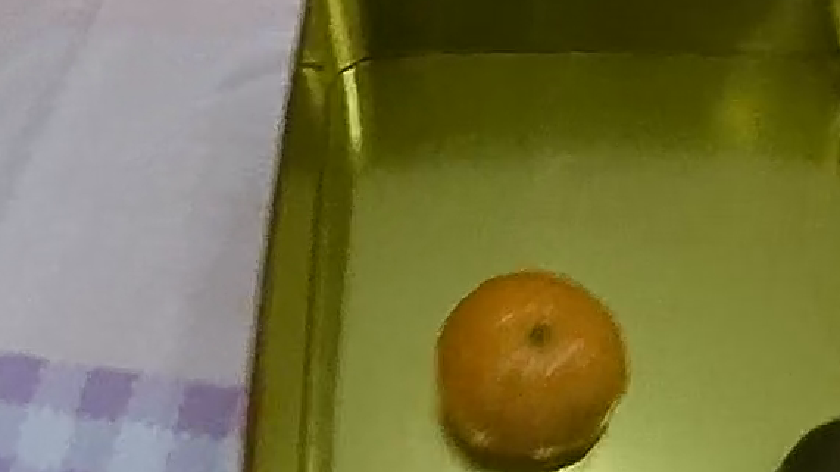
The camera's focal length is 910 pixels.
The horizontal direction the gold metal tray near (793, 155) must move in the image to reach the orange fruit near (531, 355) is left.
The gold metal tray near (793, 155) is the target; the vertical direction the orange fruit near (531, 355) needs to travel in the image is up.
